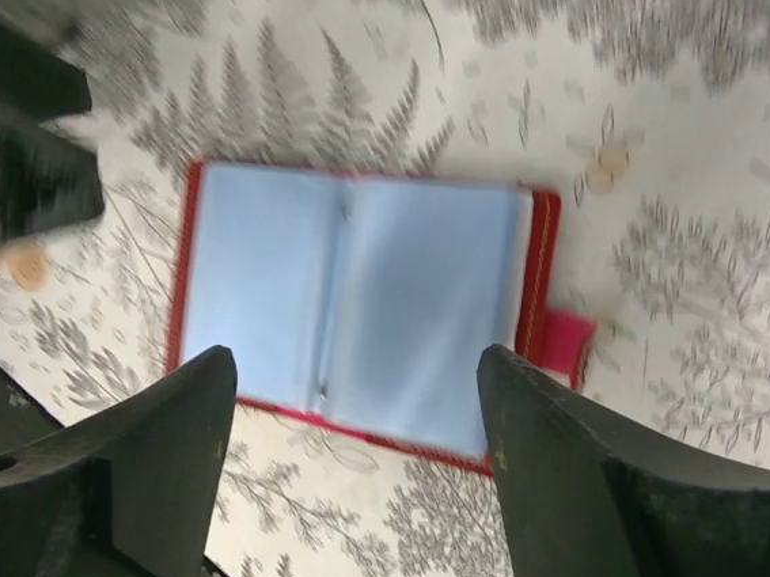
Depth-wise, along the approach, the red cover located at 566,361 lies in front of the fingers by 0.028 m.
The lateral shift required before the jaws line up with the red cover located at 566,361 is 0.072 m right.
